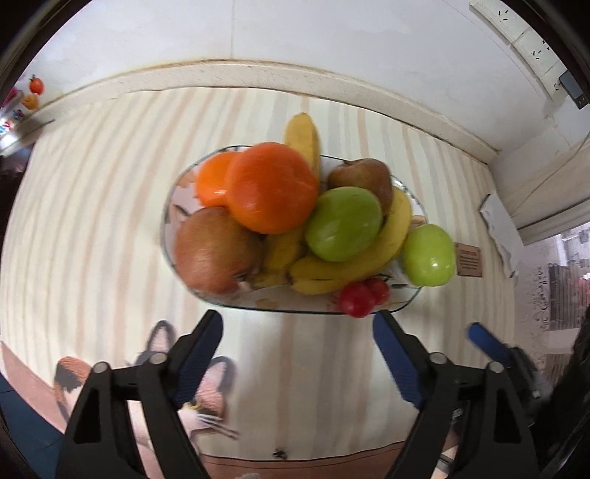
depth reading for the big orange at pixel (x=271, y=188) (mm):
129
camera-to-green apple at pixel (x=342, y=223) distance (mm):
152
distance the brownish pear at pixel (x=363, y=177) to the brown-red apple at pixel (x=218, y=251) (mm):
130
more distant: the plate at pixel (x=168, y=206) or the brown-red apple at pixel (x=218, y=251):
plate
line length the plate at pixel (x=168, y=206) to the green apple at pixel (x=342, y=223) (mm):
155
